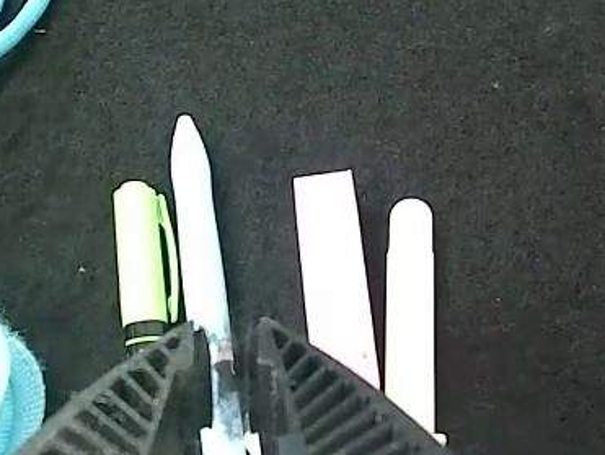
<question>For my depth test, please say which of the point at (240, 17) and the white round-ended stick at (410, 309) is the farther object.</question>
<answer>The point at (240, 17)</answer>
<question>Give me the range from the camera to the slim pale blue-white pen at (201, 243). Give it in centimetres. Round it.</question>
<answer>20 centimetres</answer>
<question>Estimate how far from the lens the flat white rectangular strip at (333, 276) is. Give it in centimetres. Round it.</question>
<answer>20 centimetres</answer>
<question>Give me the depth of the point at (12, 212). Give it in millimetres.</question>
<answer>218 millimetres</answer>
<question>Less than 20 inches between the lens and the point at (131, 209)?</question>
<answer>Yes</answer>
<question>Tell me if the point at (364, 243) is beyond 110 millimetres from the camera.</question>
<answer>Yes</answer>
